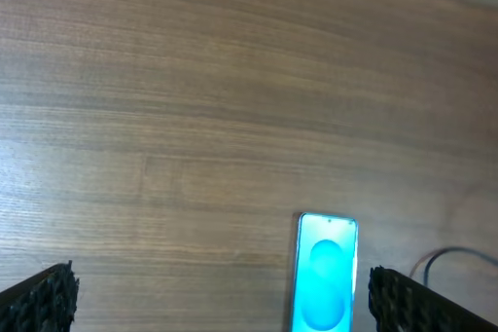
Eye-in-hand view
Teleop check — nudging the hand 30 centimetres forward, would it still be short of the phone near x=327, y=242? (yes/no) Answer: no
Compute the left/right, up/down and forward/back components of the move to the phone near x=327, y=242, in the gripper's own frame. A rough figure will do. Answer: right by 11 centimetres, down by 15 centimetres and forward by 21 centimetres
